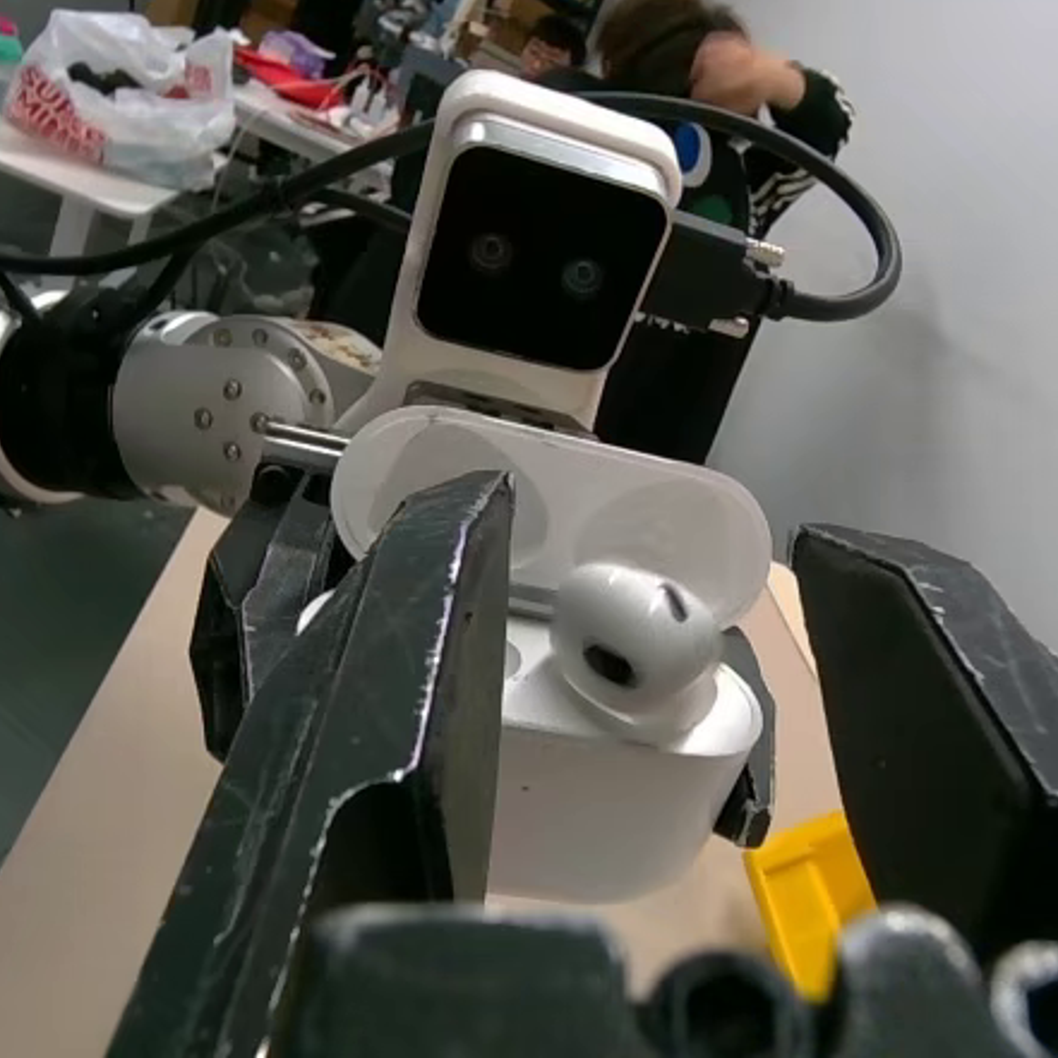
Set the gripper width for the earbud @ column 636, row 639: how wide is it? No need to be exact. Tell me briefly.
Roughly 2 centimeters.
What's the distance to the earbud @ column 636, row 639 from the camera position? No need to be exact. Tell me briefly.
Approximately 10 centimeters.
